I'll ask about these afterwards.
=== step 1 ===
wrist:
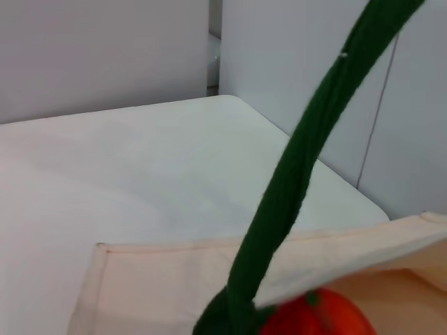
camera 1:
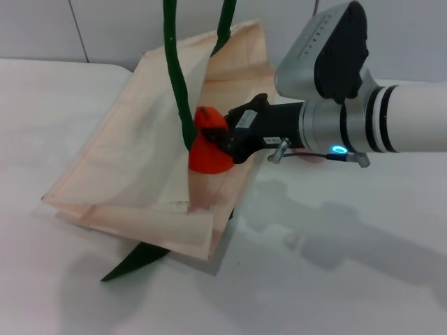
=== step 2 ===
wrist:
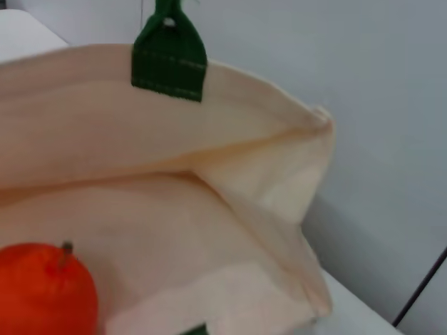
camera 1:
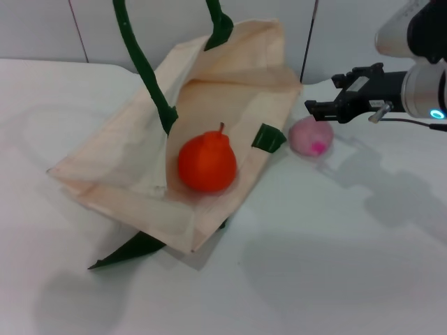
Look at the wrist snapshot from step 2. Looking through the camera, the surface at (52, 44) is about 67.0 cm away.
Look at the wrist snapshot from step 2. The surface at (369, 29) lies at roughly 32.1 cm from the camera.
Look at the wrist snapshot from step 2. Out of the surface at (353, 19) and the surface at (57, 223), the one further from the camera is the surface at (57, 223).
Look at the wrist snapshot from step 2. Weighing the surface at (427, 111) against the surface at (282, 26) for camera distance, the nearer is the surface at (427, 111).
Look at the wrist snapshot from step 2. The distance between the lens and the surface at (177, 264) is 36.3 cm.
